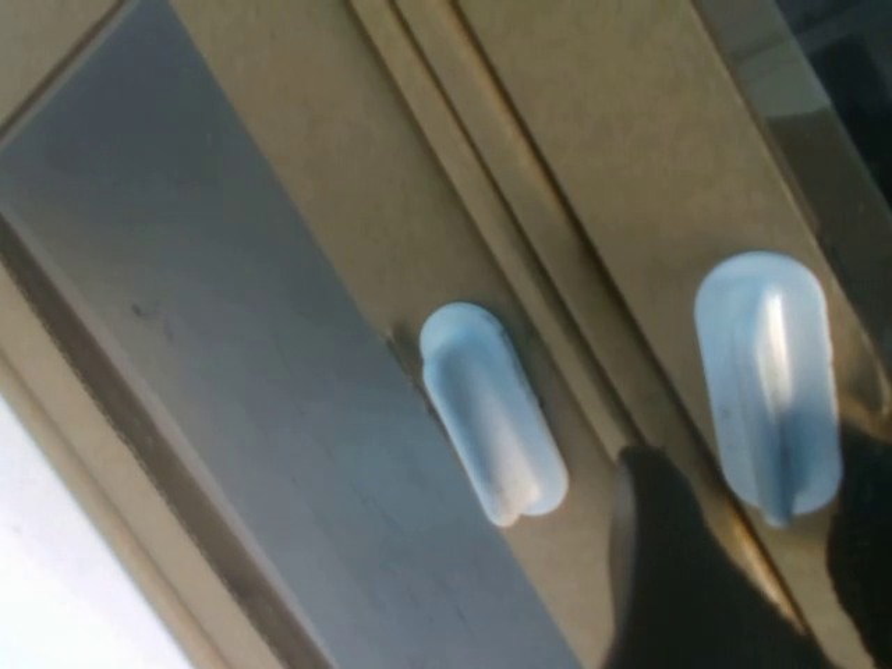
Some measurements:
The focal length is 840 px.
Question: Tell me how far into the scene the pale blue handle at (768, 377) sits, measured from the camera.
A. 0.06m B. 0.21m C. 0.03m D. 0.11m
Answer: D.

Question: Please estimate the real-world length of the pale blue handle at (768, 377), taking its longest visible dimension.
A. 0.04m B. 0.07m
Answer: A.

